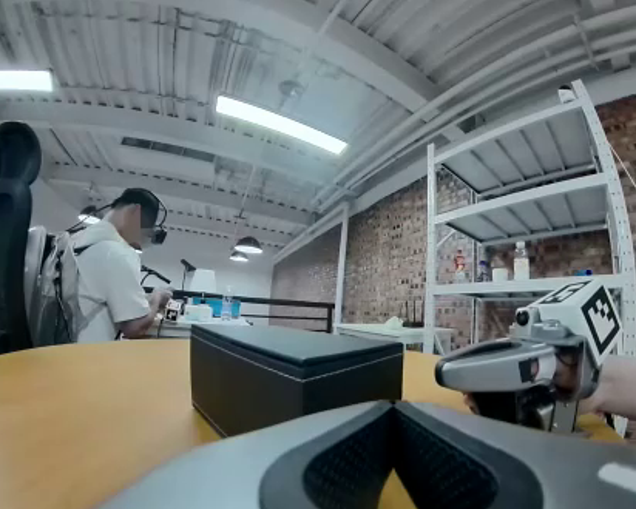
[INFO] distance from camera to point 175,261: 5.32 m.
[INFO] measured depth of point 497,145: 1.01 m.
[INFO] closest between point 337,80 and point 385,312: Point 337,80.
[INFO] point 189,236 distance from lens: 5.52 m.
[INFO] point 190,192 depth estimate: 4.13 m.
